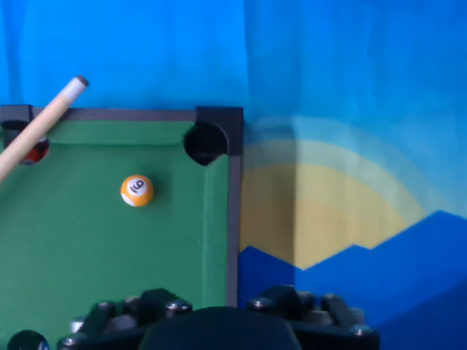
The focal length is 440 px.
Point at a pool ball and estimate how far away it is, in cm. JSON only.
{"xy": [136, 190], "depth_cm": 34.0}
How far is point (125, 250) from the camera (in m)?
0.368
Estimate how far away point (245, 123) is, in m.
0.421
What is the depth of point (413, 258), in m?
0.439
